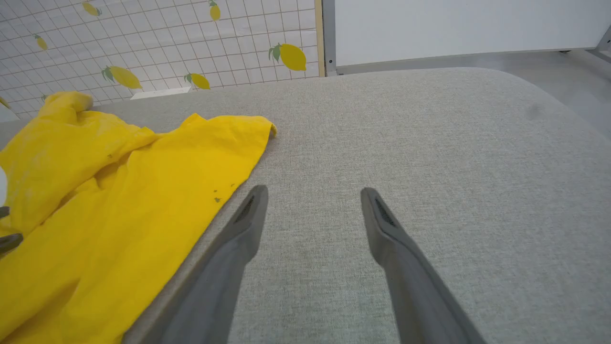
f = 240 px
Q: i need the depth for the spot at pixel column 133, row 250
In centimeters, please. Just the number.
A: 15.5
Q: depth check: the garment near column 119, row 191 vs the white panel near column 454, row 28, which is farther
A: white panel
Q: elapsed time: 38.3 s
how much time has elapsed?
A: 38.3 s
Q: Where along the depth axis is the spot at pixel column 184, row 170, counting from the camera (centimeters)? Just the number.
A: 20.0
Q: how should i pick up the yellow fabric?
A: pinch an edge and lift gently
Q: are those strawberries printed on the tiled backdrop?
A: no, the fruits printed on it are yellow lemons.
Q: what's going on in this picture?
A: a gripper's two dark fingers reach over a grey surface with a crumpled yellow cloth on the left and a lemon-patterned tiled backdrop behind.
